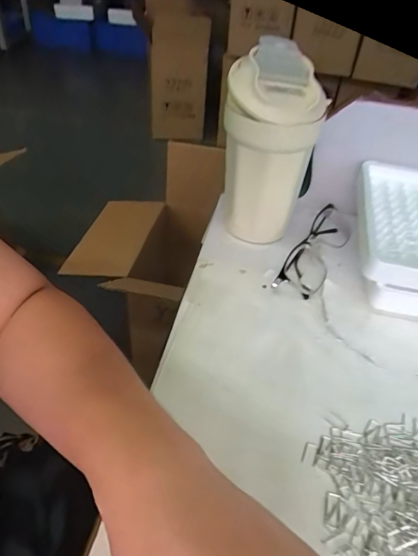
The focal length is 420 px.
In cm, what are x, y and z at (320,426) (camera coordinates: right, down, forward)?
(7.8, 10.5, 29.5)

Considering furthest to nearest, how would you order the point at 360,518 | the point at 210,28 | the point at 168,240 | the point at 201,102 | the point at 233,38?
the point at 201,102
the point at 210,28
the point at 233,38
the point at 168,240
the point at 360,518

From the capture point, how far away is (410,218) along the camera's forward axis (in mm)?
406

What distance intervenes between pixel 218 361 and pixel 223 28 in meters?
1.640

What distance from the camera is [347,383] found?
0.322 m

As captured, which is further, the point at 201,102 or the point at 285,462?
the point at 201,102

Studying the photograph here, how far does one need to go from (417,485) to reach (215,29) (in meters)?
1.832

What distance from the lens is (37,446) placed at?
423 mm

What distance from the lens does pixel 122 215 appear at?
100.9 cm

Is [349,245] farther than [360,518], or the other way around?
[349,245]

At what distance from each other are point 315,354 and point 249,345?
0.055 metres

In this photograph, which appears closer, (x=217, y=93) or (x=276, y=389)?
(x=276, y=389)

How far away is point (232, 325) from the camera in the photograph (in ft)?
1.187

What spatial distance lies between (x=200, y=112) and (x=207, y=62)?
23.1 centimetres

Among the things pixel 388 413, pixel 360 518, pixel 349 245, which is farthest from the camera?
pixel 349 245

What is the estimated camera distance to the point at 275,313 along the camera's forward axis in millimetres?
375

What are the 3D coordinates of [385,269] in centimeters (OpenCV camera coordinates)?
(14.5, -0.7, 34.4)

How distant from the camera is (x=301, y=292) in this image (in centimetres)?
38.5

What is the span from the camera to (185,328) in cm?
35.2

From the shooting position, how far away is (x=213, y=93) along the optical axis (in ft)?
5.984

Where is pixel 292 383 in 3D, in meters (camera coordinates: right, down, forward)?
(0.064, 0.081, 0.321)

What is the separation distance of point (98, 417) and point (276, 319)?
0.658 ft

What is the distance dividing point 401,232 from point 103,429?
1.046ft
